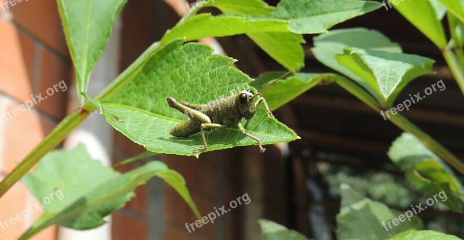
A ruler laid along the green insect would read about 40 millimeters.
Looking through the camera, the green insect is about 215 millimeters away.
